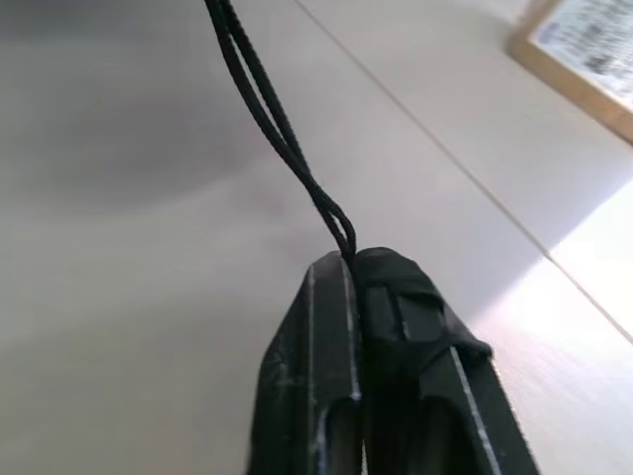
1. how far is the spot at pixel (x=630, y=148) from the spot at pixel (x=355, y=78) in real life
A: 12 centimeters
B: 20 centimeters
B
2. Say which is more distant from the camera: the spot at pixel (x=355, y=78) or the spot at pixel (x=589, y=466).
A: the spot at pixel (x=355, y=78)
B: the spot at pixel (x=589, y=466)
A
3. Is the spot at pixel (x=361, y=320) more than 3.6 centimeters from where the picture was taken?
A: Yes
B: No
A
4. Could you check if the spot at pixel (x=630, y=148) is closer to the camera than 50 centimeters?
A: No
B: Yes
B
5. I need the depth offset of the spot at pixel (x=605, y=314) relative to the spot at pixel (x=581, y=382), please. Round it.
3 centimeters.
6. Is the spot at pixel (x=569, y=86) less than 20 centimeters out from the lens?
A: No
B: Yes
A
